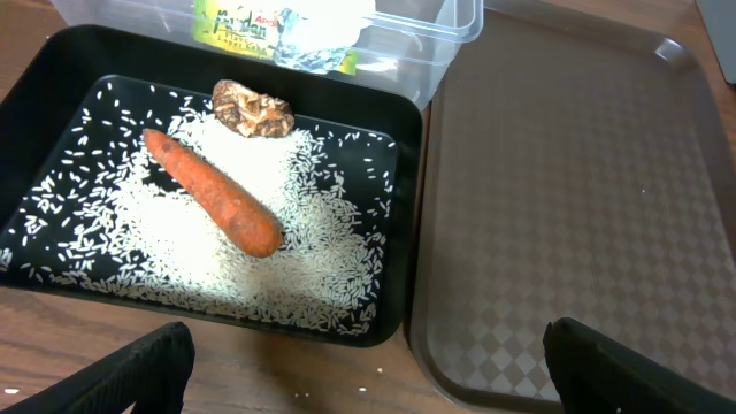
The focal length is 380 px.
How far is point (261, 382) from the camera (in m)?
0.228
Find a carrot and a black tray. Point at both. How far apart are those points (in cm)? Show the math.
Carrot: at (244, 219), depth ≈ 23.6 cm
Black tray: at (90, 56), depth ≈ 28.0 cm
Difference across the image ≈ 18.0 cm
Depth difference = 28.0 - 23.6 = 4.4 cm
Straight-line distance = sqrt(difference across the image^2 + depth difference^2) = sqrt(18.0^2 + 4.4^2) = 18.5 cm
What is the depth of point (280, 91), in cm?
29.3
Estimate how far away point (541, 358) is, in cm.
26.0
